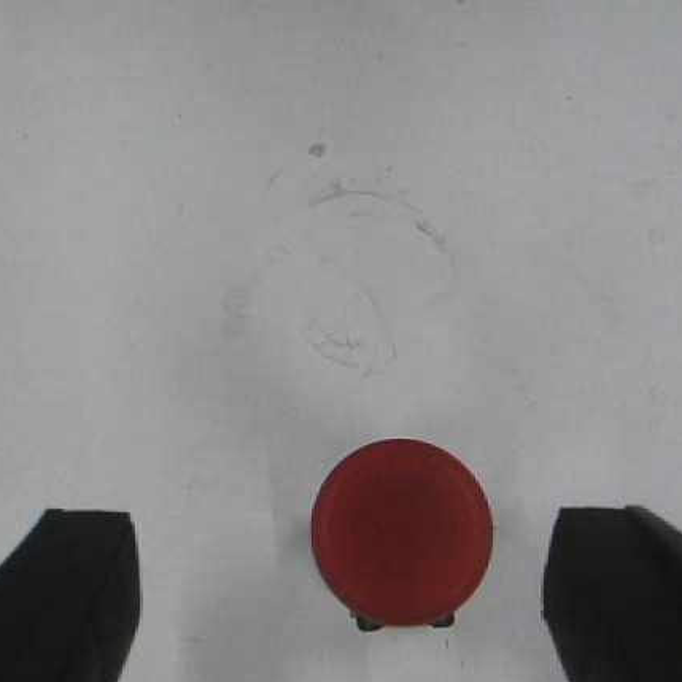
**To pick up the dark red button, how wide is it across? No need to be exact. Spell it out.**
Forty millimetres.

